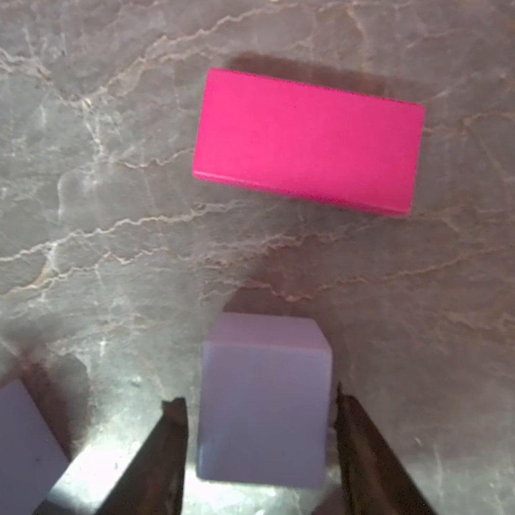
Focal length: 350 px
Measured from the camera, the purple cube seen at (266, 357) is 0.084 m away.
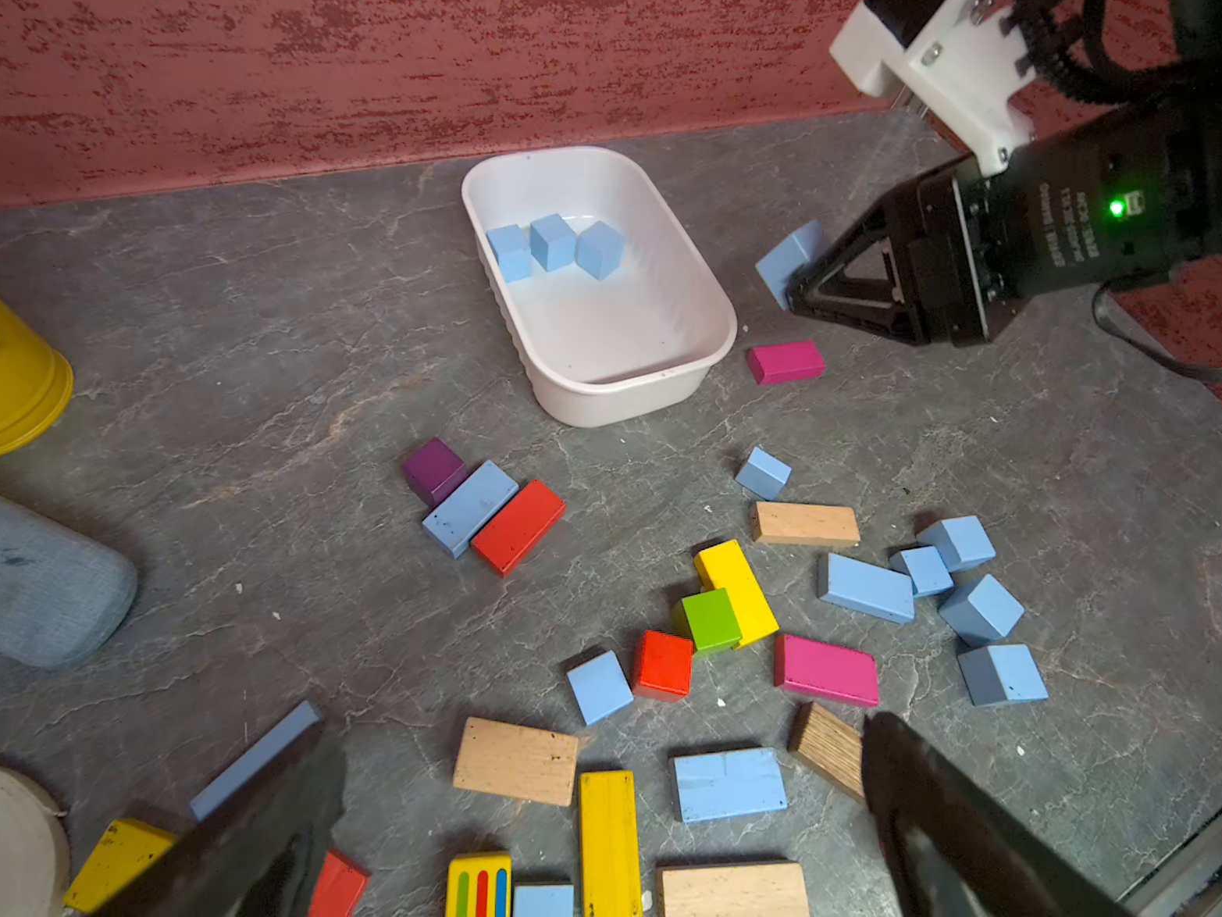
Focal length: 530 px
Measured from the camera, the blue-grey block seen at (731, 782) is 0.289 m away.
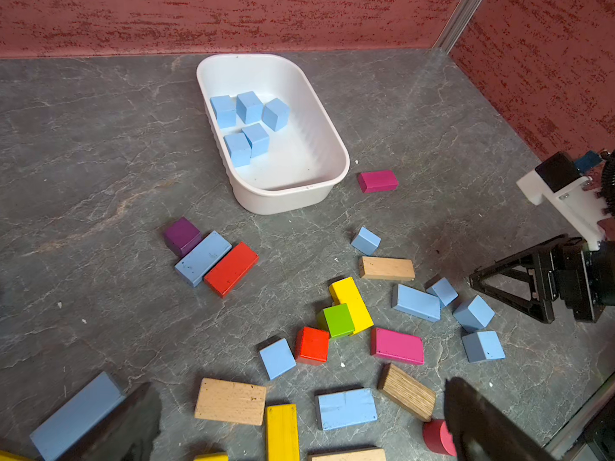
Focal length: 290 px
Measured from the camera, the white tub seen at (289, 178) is 0.434 m away.
